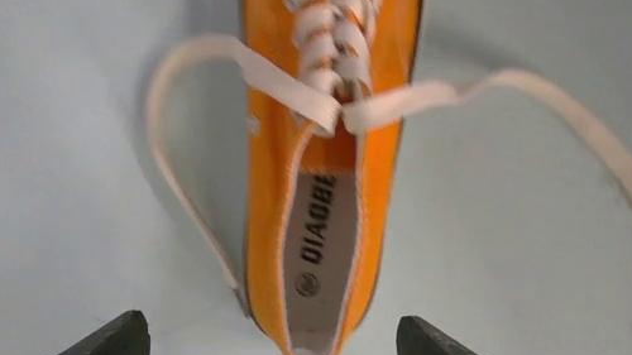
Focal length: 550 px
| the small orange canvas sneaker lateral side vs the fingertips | Right. |
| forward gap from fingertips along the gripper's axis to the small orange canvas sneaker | 4.2 inches. |
